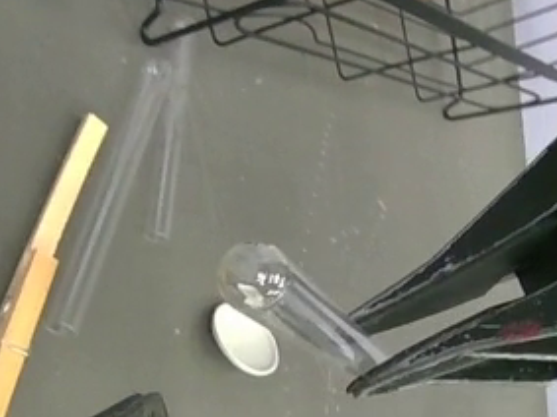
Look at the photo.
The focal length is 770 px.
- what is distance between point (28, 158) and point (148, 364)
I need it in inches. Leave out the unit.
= 5.0
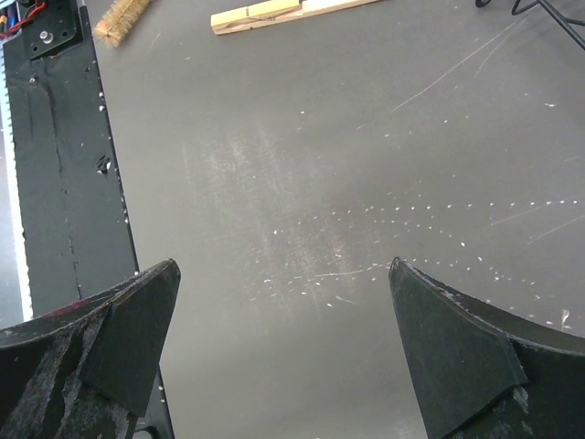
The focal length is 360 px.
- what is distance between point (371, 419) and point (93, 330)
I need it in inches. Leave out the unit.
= 9.3
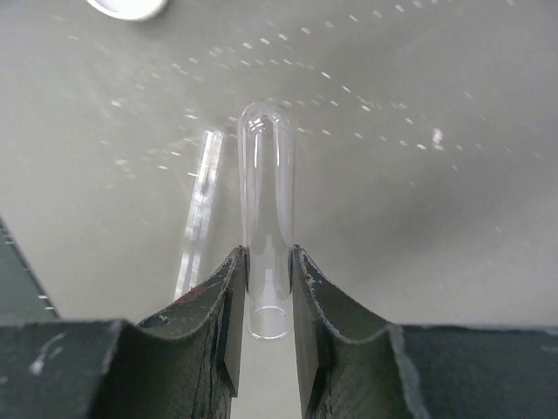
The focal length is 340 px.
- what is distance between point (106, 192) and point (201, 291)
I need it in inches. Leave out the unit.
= 7.5
